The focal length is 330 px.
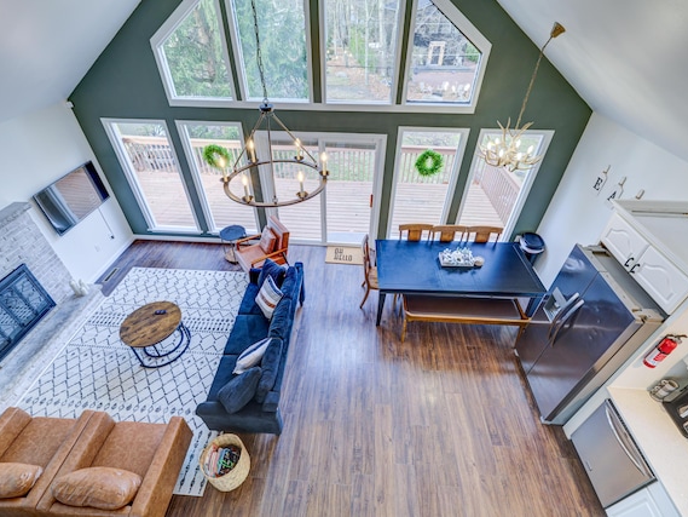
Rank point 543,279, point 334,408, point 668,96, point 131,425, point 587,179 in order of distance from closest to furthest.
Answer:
1. point 668,96
2. point 131,425
3. point 334,408
4. point 587,179
5. point 543,279

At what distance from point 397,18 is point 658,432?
508 centimetres

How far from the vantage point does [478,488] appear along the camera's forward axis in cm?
324

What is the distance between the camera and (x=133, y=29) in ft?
14.1

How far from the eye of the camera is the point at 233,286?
17.7 feet

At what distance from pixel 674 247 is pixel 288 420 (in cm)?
391

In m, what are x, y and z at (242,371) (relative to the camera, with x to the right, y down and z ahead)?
(-1.09, 1.20, 3.51)

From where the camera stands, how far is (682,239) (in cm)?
265

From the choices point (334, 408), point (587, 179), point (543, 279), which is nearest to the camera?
point (334, 408)

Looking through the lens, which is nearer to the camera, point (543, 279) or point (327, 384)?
point (327, 384)

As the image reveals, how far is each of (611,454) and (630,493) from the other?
0.29 metres

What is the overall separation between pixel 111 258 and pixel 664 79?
745 cm

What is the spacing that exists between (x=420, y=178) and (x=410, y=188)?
1.21ft

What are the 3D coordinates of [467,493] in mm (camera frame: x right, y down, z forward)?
(1212, 2303, 3213)

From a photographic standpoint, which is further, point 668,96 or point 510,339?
point 510,339

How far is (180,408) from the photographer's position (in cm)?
382

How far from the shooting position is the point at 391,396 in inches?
157

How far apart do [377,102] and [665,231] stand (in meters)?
3.60

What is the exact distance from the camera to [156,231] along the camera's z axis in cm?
629

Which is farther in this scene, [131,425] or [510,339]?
[510,339]

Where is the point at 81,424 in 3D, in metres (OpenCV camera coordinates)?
(-2.44, 1.54, 3.06)

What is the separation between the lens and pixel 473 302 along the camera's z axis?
446cm

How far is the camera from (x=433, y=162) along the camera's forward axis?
5011 mm
